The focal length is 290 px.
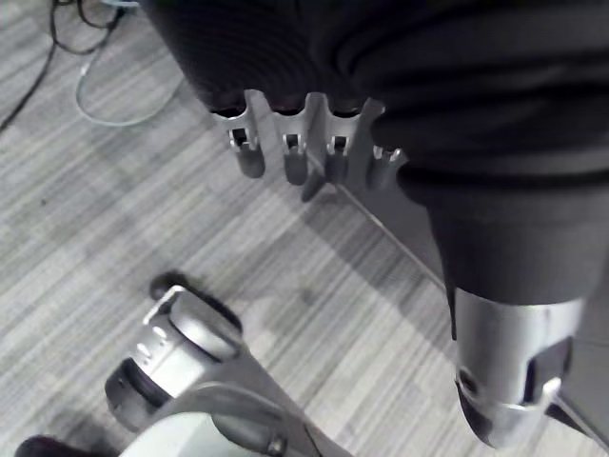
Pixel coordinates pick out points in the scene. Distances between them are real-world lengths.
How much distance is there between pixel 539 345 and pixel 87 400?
0.65 metres

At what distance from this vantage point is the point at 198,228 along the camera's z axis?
0.57 meters

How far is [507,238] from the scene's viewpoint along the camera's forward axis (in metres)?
0.07

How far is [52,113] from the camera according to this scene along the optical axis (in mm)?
543

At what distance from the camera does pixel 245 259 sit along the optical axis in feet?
1.92

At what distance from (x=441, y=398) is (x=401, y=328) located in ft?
0.57

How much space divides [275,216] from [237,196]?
0.09m

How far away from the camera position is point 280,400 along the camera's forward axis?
216 millimetres

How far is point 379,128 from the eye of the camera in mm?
71

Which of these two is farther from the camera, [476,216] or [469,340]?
[469,340]

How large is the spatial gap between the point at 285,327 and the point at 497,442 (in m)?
0.48

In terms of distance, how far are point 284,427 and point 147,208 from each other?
1.694 feet

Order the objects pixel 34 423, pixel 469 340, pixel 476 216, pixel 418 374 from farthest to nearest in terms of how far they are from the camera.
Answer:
pixel 418 374
pixel 34 423
pixel 469 340
pixel 476 216

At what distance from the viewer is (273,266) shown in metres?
0.59

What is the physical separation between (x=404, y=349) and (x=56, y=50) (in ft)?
3.11

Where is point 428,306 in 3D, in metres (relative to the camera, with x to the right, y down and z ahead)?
(0.268, 0.159, 0.662)

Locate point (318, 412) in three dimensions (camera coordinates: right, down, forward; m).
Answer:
(0.011, 0.347, 0.565)

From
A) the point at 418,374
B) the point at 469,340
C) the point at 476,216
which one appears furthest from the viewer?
the point at 418,374

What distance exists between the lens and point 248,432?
0.535 feet

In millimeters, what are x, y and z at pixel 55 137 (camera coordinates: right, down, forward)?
(-489, -189, 538)

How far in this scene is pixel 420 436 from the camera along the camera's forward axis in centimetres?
60.5

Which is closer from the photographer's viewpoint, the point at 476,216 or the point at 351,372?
the point at 476,216
